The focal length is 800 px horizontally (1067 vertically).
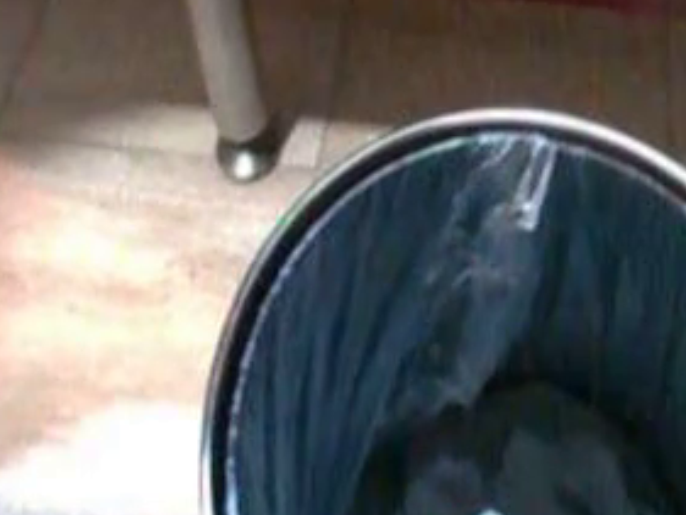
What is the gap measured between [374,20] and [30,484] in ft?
1.412

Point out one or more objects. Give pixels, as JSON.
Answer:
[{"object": "trash bin", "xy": [321, 306]}]

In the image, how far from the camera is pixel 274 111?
731mm

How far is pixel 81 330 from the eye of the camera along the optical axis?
643 millimetres

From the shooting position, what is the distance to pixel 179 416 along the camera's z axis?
0.603 meters

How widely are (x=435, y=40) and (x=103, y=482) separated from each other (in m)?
0.415

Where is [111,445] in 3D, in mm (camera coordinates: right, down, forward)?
(-171, 105, 596)

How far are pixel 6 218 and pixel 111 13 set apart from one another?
19.7cm

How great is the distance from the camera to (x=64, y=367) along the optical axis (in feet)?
2.070

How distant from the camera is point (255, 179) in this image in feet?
2.287

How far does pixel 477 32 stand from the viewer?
2.475 ft

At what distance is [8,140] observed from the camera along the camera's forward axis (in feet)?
2.437

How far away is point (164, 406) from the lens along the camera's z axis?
60.6 centimetres

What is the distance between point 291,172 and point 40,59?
271mm

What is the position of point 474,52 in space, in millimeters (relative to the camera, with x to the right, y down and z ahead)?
(123, -142, 745)
